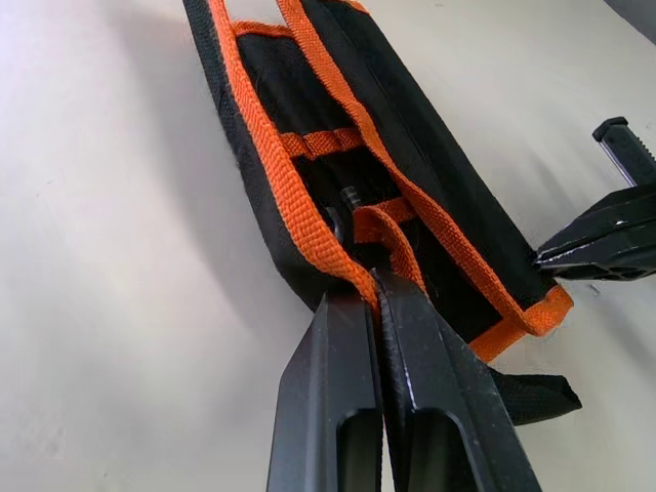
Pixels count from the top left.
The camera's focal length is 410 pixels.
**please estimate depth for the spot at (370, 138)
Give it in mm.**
152 mm

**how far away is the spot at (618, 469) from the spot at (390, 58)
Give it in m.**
0.185 m

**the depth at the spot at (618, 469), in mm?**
146 mm

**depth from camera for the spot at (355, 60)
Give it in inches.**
6.7 in

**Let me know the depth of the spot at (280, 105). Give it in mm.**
150 mm

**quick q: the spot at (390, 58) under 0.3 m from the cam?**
yes

